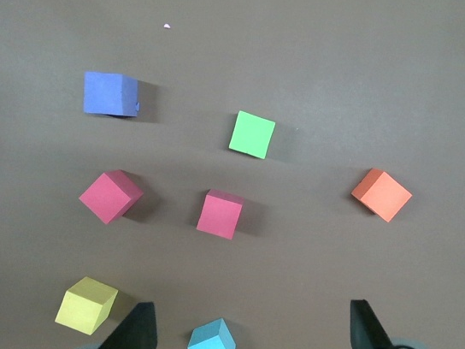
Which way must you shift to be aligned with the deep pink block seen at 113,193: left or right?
left
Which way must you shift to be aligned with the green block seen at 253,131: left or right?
left
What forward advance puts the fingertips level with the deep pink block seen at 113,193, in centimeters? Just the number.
35.9
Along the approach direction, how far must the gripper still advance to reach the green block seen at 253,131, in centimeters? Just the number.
35.7
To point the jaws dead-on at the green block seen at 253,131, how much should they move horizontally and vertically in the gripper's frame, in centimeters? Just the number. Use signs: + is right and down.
-2.0, -10.0
